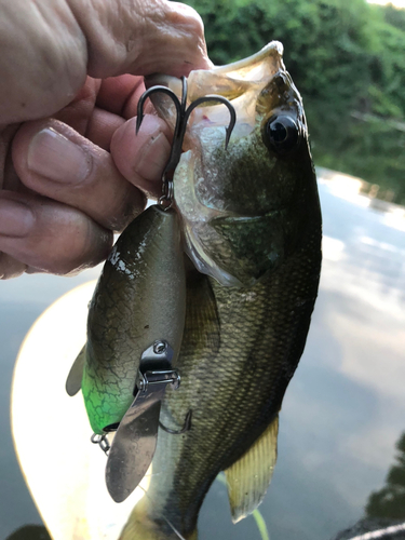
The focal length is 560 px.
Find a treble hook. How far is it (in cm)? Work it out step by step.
Position in the image: (181, 127)
Edge pixels: (159, 200), (185, 77)
Apparent size = √((185 − 159)² + (200 − 77)²) = 126 px
Actual size ≈ 2.5 cm
Distance = focal length × actual size / apparent size = 560 × 2.5 / 126 = 11.1 cm
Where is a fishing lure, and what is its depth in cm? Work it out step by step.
Position in the image: (137, 324)
Edge pixels: (111, 496), (183, 78)
Apparent size = √((183 − 111)² + (496 − 78)²) = 424 px
Actual size ≈ 8.8 cm
Distance = focal length × actual size / apparent size = 560 × 8.8 / 424 = 11.6 cm
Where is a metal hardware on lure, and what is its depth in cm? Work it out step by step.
Position in the image: (140, 422)
Edge pixels: (115, 500), (166, 342)
Apparent size = √((166 − 115)² + (500 − 342)²) = 166 px
Actual size ≈ 3.6 cm
Distance = focal length × actual size / apparent size = 560 × 3.6 / 166 = 12.1 cm
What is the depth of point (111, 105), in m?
0.156
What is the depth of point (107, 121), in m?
0.150
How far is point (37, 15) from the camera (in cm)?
10.2
